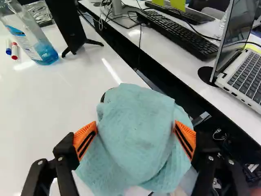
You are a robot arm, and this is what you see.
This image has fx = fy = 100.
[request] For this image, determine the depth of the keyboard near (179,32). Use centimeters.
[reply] 38.7cm from the camera.
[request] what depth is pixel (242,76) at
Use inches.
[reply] 10.8in from the camera.
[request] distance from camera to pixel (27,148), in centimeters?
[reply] That's 18.6cm.
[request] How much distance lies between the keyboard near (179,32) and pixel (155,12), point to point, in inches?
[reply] My estimate is 9.1in.
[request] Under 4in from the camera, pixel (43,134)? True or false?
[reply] false
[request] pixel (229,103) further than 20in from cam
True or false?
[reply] false
